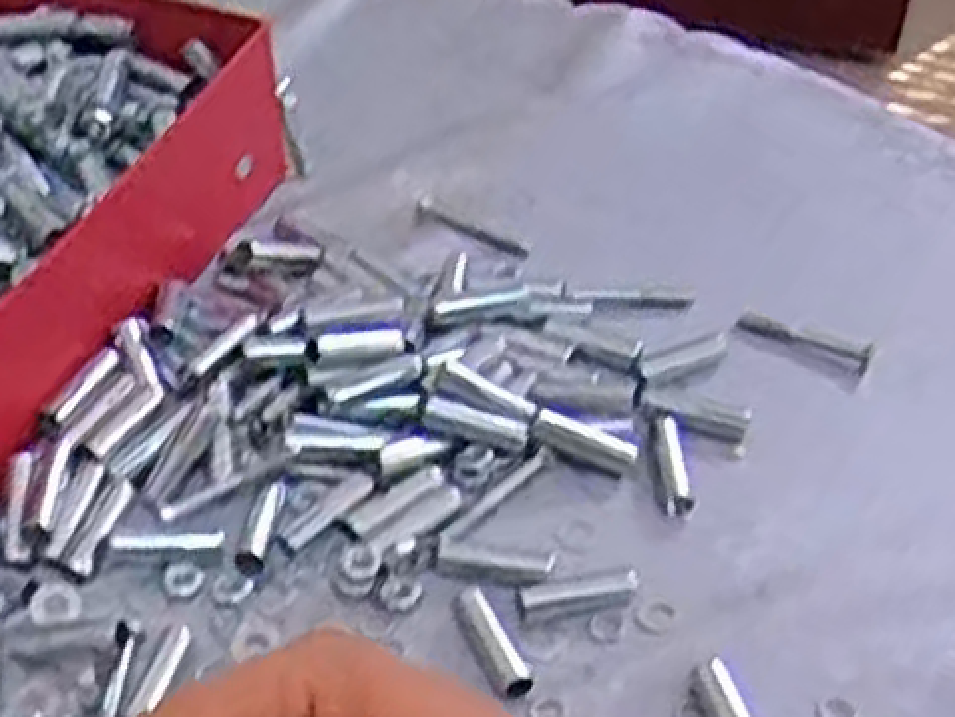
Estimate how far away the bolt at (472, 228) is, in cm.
61.5
